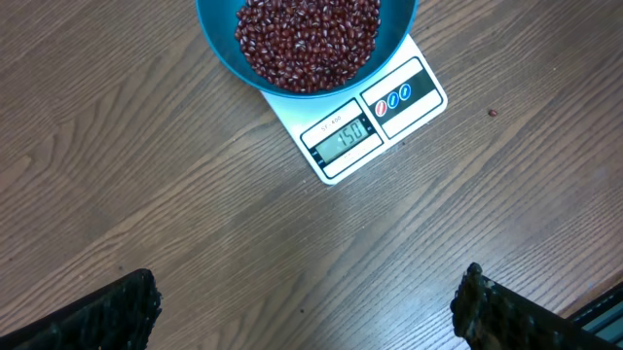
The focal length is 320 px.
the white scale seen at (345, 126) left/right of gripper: right
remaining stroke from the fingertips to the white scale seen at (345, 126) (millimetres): 239
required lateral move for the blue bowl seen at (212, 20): left
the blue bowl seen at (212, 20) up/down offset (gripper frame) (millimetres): 73 up
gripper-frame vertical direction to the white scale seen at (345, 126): down
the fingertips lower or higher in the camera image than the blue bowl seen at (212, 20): lower
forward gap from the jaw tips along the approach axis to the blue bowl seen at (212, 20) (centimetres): 21.1
